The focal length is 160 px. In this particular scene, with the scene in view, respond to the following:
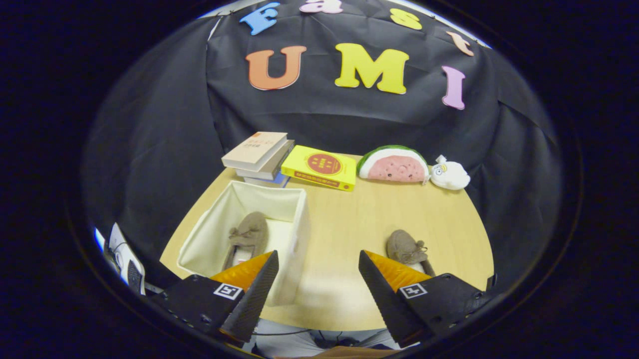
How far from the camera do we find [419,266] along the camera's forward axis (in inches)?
12.13

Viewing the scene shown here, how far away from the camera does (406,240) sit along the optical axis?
34.0 cm

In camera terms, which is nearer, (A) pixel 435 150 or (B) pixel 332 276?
(B) pixel 332 276

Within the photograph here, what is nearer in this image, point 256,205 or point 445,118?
point 256,205

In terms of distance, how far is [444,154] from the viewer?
0.806 metres

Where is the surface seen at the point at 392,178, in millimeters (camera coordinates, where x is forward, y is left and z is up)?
(593, -268, 18)

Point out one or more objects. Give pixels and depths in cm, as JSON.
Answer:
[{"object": "open white fabric storage box", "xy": [295, 219], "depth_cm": 27.1}, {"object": "small white plush", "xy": [450, 174], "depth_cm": 53.3}, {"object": "yellow book", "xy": [322, 167], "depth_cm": 58.8}, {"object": "table", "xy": [359, 219], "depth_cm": 46.5}, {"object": "watermelon plush", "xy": [394, 164], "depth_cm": 56.3}]

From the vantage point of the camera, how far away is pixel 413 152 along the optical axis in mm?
561

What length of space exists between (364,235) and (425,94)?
839 mm

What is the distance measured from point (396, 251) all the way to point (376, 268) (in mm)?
274

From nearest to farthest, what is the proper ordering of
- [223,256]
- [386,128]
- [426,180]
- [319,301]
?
[319,301] → [223,256] → [426,180] → [386,128]

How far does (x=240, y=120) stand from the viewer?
824 mm

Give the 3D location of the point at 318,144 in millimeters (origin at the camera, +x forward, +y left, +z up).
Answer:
(885, 33, 245)

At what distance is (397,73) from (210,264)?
1101 mm

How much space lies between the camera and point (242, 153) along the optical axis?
0.549 m

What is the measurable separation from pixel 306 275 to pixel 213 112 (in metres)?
1.119

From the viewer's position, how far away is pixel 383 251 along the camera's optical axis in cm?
37.3

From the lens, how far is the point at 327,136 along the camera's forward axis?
849 mm
